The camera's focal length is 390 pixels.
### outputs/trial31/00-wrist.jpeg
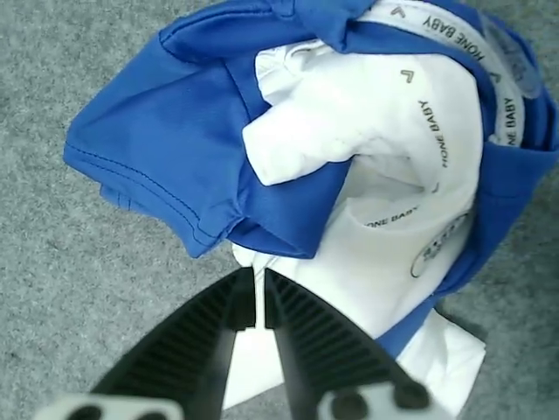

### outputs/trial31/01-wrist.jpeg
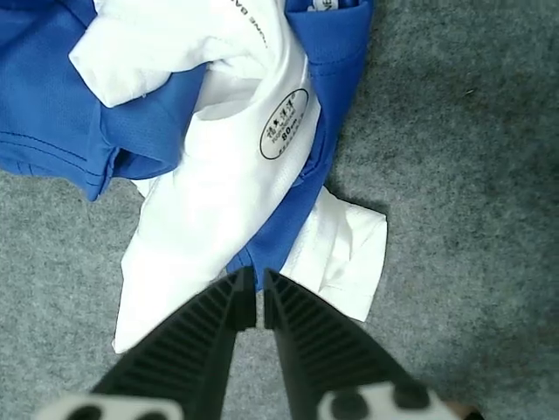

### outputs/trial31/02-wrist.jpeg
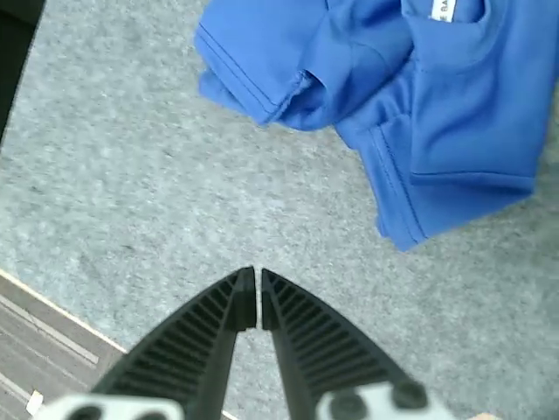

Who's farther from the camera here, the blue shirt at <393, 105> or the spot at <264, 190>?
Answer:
The spot at <264, 190>
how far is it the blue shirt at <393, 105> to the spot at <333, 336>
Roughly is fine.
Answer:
18 centimetres
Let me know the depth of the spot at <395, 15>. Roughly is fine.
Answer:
22 centimetres
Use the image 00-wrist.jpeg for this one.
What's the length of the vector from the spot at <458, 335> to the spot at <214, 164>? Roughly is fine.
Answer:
16 centimetres
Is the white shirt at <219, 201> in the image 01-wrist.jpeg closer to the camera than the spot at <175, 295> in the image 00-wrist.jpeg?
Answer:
Yes
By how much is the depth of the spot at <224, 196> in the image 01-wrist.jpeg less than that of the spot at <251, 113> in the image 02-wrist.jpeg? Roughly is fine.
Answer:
10 centimetres
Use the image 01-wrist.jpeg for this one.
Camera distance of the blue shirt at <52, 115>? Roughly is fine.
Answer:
21 centimetres
